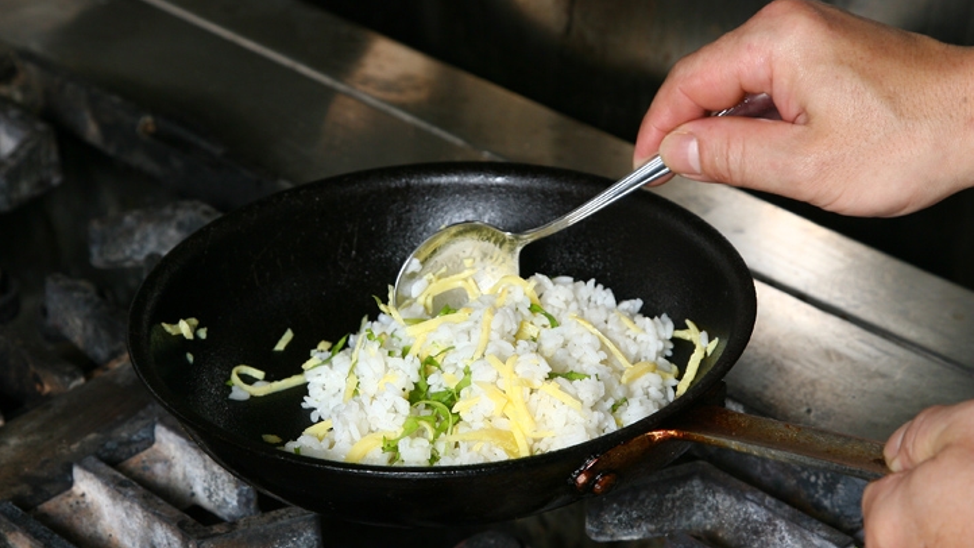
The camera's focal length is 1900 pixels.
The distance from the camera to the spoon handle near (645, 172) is 83.2 cm.
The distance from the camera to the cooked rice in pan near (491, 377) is 80.0 cm.
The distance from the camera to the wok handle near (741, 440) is 73.8 cm.
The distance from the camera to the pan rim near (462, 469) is 72.4 cm.
